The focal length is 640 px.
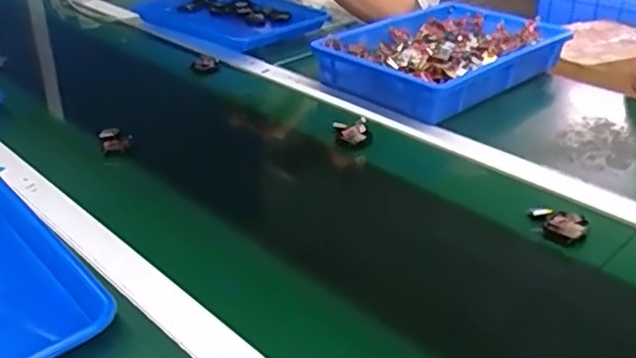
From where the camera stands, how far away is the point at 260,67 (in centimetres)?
101.1

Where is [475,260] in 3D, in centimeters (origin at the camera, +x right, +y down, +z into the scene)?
(16.9, 8.7, 69.3)

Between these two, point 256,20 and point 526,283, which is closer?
point 526,283

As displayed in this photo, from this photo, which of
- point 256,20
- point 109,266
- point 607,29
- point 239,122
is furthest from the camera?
point 607,29

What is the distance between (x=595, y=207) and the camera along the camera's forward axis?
0.699m

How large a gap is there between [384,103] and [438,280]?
0.881ft

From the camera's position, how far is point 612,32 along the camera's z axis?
2.381 m

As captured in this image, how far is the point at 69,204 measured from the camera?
682 mm

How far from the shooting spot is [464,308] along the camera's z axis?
0.684 metres

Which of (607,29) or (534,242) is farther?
(607,29)

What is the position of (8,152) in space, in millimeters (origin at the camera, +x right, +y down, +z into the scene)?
(-391, -34, 783)

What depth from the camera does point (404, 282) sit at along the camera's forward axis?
28.24 inches

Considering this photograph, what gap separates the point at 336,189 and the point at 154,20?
55.2 cm

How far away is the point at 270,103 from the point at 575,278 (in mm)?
673

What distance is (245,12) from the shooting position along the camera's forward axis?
3.962 ft

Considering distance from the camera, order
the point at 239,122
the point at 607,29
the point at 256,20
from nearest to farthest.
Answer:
the point at 256,20
the point at 239,122
the point at 607,29

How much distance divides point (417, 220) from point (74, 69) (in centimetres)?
107.1

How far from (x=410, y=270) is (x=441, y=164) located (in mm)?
148

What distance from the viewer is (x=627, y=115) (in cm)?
96.7

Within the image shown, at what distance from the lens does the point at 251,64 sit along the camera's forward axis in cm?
102.3

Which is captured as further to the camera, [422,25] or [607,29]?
[607,29]

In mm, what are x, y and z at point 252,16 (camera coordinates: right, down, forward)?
(-125, -309, 1206)

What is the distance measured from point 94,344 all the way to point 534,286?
1.399 feet
